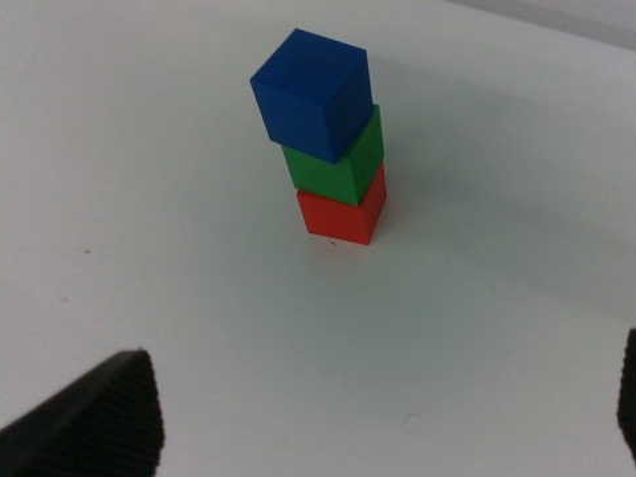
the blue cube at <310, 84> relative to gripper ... Left 1.5in, up 1.5in and forward 9.8in.
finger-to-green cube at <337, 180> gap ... 11.4in.
